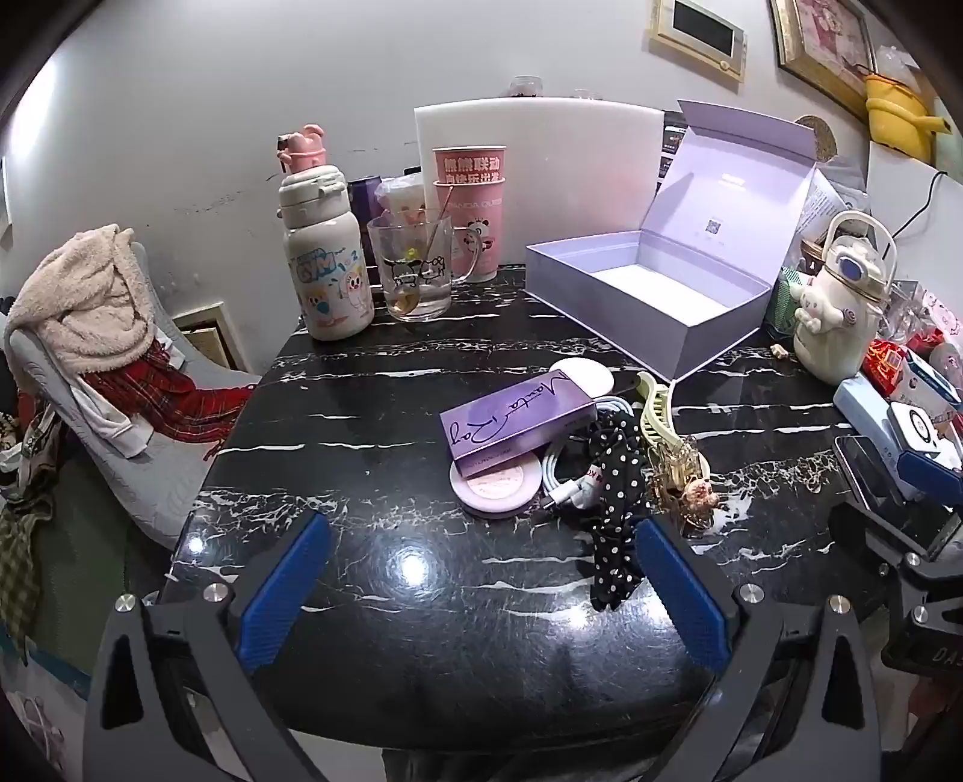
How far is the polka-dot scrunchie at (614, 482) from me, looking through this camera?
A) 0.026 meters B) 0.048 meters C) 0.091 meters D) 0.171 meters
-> D
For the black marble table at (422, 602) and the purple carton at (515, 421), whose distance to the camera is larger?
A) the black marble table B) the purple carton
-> B
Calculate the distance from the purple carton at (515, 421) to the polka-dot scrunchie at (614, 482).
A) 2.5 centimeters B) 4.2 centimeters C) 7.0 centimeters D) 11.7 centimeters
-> C
